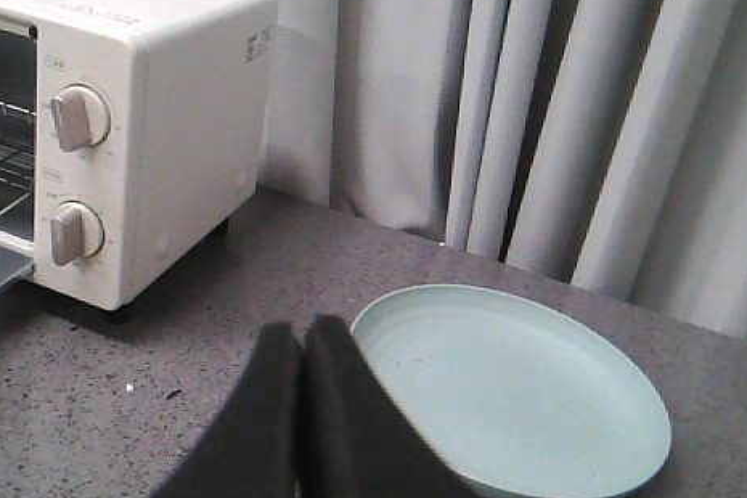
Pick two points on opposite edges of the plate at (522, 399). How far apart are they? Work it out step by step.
True size ~ 20.2 cm
Edge pixels: (414, 287), (623, 496)
Size in pixels = sqrt((623 - 414)**2 + (496 - 287)**2) = 296 px
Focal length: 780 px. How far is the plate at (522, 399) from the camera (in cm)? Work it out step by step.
Distance from the camera = focal length * true size / size in pixels = 780 * 20.2 / 296 = 53.2 cm
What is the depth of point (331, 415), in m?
0.086
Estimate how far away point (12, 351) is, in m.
0.491
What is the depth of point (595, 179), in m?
0.676
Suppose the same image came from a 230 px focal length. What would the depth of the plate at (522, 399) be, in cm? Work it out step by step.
Distance from the camera = focal length * true size / size in pixels = 230 * 20.2 / 296 = 15.7 cm
